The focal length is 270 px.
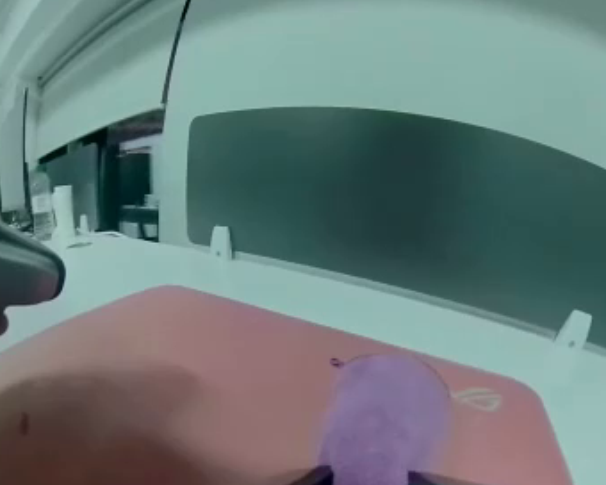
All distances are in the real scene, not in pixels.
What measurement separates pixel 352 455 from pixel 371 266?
316mm

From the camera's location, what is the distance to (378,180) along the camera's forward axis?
0.37 meters

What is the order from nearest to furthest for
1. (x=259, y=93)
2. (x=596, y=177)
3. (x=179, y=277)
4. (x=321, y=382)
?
(x=321, y=382), (x=596, y=177), (x=179, y=277), (x=259, y=93)

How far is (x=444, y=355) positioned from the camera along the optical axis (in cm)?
21.1

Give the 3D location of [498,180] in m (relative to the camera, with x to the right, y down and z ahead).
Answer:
(0.233, -0.093, 0.292)

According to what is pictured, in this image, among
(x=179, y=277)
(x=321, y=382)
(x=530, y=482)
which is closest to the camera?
(x=530, y=482)

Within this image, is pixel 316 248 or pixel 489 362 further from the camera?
pixel 316 248

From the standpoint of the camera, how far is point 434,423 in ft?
0.30

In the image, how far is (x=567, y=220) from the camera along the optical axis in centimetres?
24.9

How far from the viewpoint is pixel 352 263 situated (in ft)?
1.30

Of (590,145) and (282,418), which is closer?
(282,418)

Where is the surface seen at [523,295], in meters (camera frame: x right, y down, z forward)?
(0.289, 0.051, 0.280)

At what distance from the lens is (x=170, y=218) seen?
992 millimetres

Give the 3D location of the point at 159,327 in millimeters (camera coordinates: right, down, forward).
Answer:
(-134, 68, 236)

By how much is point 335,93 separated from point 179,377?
0.69 meters

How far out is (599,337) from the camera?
22.0cm

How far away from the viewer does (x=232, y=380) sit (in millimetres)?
167

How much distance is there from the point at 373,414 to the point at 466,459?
71 millimetres

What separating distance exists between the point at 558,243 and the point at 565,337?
135 mm

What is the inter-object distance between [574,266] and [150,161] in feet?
7.65

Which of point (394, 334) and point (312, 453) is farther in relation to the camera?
point (394, 334)

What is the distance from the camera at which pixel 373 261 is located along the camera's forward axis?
1.249 feet

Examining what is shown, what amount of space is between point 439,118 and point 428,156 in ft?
0.17
